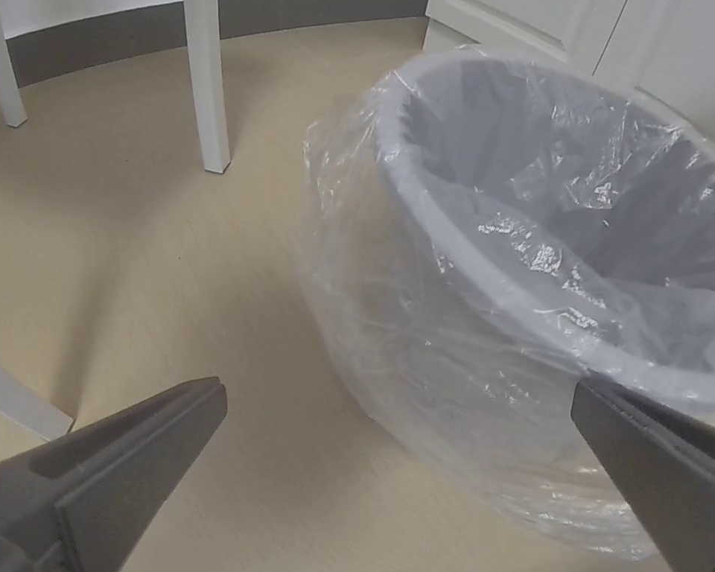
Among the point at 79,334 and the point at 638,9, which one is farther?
the point at 638,9

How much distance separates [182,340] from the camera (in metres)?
0.33

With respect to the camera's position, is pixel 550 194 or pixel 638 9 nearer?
pixel 550 194

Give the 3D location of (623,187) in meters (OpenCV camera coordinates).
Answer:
(0.175, -0.058, 0.212)

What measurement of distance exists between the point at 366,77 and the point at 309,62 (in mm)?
117

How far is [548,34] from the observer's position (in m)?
0.51

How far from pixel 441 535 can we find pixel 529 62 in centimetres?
33.9

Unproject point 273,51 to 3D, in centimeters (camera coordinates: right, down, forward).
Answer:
(-17.9, -45.8, 66.9)

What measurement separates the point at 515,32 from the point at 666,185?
0.54 meters

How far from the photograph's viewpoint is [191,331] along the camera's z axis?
338 millimetres

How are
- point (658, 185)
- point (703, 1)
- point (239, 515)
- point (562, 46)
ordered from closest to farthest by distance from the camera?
point (658, 185)
point (239, 515)
point (703, 1)
point (562, 46)

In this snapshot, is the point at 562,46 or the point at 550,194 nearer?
the point at 550,194

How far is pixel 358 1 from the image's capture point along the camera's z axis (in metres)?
0.78

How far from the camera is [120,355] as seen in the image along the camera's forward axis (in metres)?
0.32

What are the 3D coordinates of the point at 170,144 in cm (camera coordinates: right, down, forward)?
(-25.9, -18.1, 47.5)

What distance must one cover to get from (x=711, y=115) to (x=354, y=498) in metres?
0.63

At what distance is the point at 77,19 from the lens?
1.608 feet

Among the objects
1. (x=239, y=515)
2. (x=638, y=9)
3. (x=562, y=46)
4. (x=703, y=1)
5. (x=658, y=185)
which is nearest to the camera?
(x=658, y=185)

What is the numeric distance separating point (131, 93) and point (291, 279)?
1.496 ft

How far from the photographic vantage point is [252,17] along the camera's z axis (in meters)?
0.68

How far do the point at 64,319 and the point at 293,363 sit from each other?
0.726 ft

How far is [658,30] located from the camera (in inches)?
14.34

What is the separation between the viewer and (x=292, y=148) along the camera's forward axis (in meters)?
0.50
